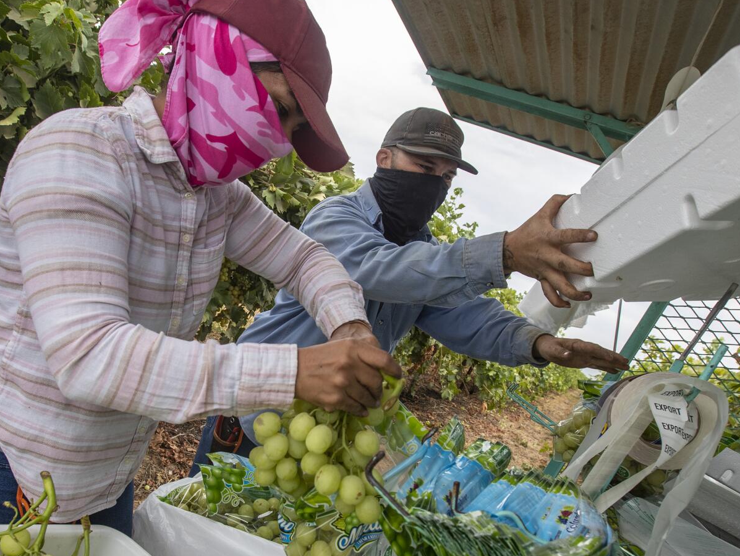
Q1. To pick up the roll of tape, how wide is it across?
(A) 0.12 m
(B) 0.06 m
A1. (A)

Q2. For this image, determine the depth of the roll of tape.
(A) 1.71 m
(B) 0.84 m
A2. (B)

